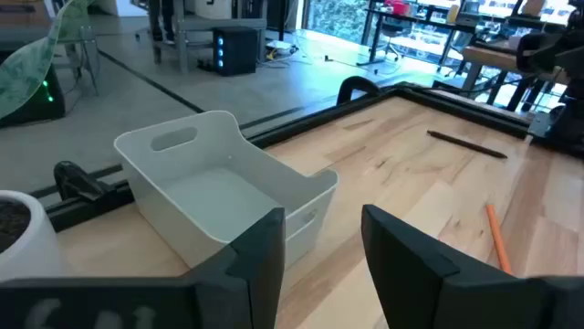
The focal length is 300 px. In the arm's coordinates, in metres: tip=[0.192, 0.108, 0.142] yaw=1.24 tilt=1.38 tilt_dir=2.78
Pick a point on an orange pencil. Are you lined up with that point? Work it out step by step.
Orange pencil: pixel (494, 222)
Where the gripper would land, going straight down: below the image
Gap right in the image ≈ 0.267 m
Gap up in the image ≈ 0.199 m
Image right, in the arm's axes = (cos(yaw), sin(yaw)) = (cos(1.24), sin(1.24)) = (0.325, 0.946)
Image up, in the arm's axes = (-sin(yaw), cos(yaw)) = (-0.946, 0.325)
Move = gap right × image right + gap up × image up = 0.267 × (0.325, 0.946) + 0.199 × (-0.946, 0.325) = (-0.101, 0.317) m
Target = tip + move = (0.192, 0.108) + (-0.101, 0.317) = (0.091, 0.425) m
Length of the move = √((-0.101)² + 0.317²) = 0.333 m
Lined up (within 0.02 m)? 0.333 ≥ 0.02, so no
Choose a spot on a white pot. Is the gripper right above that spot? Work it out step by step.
White pot: pixel (31, 260)
Where the gripper would land, going straight down: below the image
Gap right in the image ≈ -0.164 m
Gap up in the image ≈ 0.043 m
Image right, in the arm's axes = (cos(yaw), sin(yaw)) = (cos(1.24), sin(1.24)) = (0.325, 0.946)
Image up, in the arm's axes = (-sin(yaw), cos(yaw)) = (-0.946, 0.325)
Move = gap right × image right + gap up × image up = -0.164 × (0.325, 0.946) + 0.043 × (-0.946, 0.325) = (-0.094, -0.141) m
Target = tip + move = (0.192, 0.108) + (-0.094, -0.141) = (0.098, -0.033) m
Length of the move = √((-0.094)² + (-0.141)²) = 0.169 m
Lined up (within 0.02 m)? 0.169 ≥ 0.02, so no
